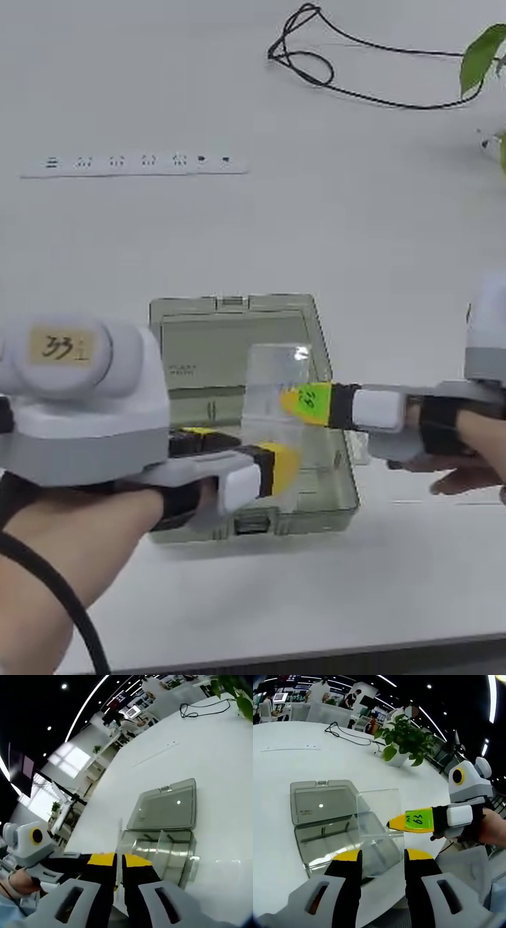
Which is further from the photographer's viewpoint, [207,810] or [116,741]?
[116,741]

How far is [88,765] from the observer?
15.354ft

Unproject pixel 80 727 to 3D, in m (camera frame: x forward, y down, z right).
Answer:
(4.538, -3.880, -2.334)

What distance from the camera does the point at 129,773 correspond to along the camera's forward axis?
1.834 ft

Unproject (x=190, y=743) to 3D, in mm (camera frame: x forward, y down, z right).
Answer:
(316, -208, 235)

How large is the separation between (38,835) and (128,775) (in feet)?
1.57

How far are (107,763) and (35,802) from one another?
335.1 cm

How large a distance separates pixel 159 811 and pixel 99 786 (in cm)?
70.8

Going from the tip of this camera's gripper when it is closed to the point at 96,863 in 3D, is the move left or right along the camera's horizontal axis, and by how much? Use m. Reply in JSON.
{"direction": "left", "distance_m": 0.020}

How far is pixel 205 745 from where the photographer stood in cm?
25.5

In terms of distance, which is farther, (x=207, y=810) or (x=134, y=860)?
(x=207, y=810)

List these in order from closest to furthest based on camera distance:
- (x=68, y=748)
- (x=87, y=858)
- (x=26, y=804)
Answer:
1. (x=87, y=858)
2. (x=26, y=804)
3. (x=68, y=748)

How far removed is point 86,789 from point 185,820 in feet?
16.05

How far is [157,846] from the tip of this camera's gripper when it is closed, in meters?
0.07

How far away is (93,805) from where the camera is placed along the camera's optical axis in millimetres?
686

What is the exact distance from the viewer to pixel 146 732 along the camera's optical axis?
0.84 metres

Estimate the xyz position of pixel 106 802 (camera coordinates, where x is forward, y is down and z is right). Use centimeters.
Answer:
(56.6, 0.4, -10.4)

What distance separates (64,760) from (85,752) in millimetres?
1104

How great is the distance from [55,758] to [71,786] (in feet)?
5.14

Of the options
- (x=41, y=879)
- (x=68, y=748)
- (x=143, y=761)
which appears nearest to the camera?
(x=41, y=879)

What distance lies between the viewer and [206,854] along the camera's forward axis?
13.2 centimetres

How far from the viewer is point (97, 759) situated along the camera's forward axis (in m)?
3.57

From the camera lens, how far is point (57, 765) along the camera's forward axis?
4074mm

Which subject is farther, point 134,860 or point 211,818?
point 211,818

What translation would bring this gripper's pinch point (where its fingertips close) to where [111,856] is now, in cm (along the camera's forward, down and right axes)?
(-2.8, -1.3, -0.9)

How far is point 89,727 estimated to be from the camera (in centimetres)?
492.1

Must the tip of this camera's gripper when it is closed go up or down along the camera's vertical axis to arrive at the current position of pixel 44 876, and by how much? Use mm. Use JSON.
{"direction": "down", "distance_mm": 32}
